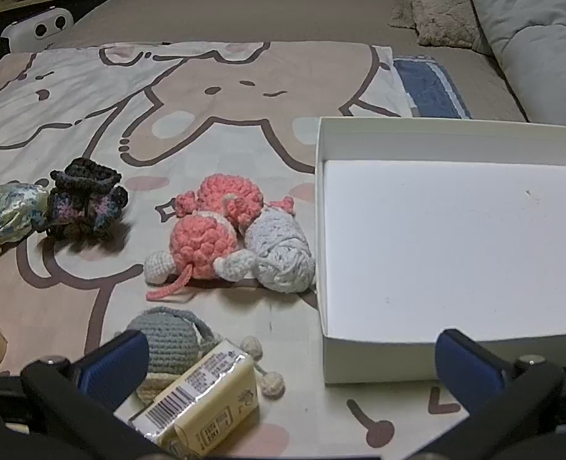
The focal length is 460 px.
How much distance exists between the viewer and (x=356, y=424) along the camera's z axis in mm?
262

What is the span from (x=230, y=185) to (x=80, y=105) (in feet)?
1.128

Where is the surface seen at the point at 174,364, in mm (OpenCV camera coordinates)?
(-64, 79, 258)

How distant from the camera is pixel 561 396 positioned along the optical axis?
0.244 ft

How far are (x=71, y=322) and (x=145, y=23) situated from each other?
76.0 cm

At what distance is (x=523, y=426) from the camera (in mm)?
65

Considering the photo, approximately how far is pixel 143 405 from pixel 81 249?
173 millimetres

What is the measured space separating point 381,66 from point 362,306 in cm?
42.1

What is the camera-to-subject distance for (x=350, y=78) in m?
0.603

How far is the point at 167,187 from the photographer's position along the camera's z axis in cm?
45.1

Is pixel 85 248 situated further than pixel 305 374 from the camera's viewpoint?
Yes

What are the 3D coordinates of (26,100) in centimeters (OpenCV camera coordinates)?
(-39.4, -19.5, 60.8)

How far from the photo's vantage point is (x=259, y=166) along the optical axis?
1.555 ft

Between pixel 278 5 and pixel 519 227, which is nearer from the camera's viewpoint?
pixel 519 227

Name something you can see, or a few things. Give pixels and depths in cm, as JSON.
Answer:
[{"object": "yellow barcoded packet", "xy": [200, 404], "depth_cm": 22.3}, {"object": "grey crochet toy", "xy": [169, 339], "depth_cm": 26.1}, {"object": "empty white box", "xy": [491, 236], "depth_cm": 37.6}]

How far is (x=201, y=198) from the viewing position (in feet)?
1.293

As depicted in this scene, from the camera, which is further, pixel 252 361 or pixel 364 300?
pixel 364 300

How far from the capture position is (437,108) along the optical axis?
1.799ft
